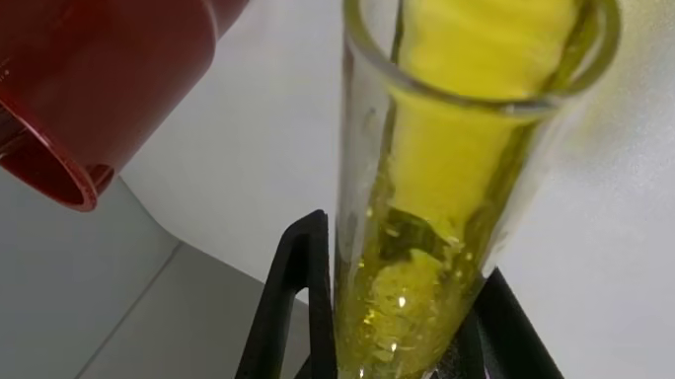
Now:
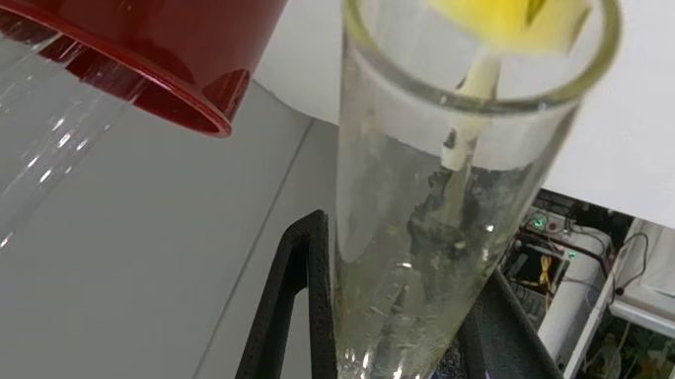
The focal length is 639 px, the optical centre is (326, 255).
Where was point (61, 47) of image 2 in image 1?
out of view
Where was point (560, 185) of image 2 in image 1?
hidden
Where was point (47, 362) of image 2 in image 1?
out of view
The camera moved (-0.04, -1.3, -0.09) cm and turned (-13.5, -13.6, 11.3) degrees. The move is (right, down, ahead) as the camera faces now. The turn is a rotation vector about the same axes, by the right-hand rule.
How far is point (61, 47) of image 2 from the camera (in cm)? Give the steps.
In image 1: out of view, so can't triangulate
Depth ~ 20.9 cm
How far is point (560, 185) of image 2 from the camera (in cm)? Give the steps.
In image 1: hidden, so can't triangulate
Depth ~ 42.2 cm
